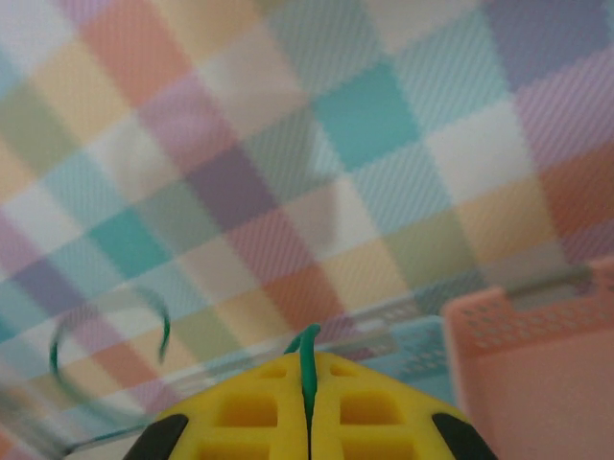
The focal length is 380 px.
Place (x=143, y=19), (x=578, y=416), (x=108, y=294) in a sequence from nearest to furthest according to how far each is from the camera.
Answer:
(x=578, y=416), (x=143, y=19), (x=108, y=294)

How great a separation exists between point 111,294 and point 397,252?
1.351 feet

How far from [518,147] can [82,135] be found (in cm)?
48.0

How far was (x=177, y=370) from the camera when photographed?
2.003 feet

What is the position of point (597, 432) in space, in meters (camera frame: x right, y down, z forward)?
(0.248, 0.170, 0.316)

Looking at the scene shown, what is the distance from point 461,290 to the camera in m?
0.468

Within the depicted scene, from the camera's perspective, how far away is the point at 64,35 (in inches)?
15.24

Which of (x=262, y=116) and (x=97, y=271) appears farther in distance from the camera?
(x=97, y=271)

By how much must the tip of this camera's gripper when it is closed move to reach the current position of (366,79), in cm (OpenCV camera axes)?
(6.2, -18.5, 27.6)

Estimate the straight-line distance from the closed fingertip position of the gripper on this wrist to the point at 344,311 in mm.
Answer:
424

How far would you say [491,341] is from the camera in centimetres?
41.1

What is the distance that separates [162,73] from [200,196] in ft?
0.463

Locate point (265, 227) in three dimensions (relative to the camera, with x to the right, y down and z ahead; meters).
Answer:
(-0.046, -0.005, 0.463)

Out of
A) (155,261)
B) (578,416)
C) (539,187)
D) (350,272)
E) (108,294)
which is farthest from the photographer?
(108,294)

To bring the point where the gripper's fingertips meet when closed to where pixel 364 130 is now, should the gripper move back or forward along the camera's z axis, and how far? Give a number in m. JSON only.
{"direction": "forward", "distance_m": 0.300}

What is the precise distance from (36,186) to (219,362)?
0.354 metres

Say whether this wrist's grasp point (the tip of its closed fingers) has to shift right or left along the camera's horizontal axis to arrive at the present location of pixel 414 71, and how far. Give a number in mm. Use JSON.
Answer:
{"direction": "right", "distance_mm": 106}

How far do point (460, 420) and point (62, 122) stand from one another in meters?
0.504

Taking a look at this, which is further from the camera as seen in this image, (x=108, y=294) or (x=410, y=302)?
(x=108, y=294)

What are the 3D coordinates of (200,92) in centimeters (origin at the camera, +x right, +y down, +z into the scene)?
(-10.7, -14.7, 39.6)

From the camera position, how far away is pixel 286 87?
1.255 feet

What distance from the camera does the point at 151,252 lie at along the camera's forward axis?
0.504 m

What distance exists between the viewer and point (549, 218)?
0.410 meters

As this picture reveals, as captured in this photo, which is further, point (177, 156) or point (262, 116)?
point (177, 156)

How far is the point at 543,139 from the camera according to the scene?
14.70 inches

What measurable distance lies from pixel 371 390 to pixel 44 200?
0.548 m

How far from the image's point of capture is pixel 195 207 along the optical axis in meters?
0.462
